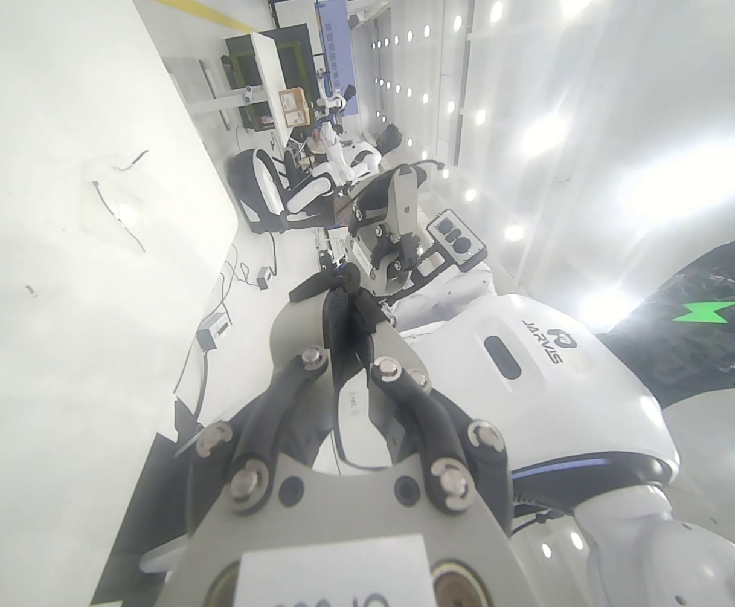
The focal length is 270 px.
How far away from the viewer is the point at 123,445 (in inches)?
11.79

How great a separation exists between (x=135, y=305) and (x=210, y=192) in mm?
368

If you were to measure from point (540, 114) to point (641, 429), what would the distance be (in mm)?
4351

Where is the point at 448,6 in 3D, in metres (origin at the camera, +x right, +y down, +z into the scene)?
(1.256, -4.672, 4.222)

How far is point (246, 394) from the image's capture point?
1866mm

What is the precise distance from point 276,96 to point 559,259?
3.748 meters

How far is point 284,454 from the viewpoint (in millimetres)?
69

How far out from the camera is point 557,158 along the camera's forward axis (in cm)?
335.6

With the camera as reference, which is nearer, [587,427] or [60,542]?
[60,542]

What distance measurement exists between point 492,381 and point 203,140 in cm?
243.5

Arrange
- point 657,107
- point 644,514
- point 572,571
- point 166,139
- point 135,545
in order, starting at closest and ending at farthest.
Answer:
point 644,514 → point 166,139 → point 135,545 → point 657,107 → point 572,571

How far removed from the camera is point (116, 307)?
0.319 m

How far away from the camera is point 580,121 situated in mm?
3027

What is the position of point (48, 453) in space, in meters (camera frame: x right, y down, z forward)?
(-0.285, 0.133, 0.229)

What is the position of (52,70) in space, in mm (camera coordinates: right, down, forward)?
(-363, -267, 288)

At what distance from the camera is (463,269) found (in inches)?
11.78

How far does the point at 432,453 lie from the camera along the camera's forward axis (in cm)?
6.7

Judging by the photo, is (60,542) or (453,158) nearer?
(60,542)

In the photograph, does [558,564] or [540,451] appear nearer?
[540,451]

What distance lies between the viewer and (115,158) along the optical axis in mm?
356

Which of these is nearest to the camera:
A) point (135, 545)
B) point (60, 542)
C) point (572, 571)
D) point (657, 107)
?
point (60, 542)

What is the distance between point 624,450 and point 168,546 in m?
0.726

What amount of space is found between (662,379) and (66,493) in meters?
0.725
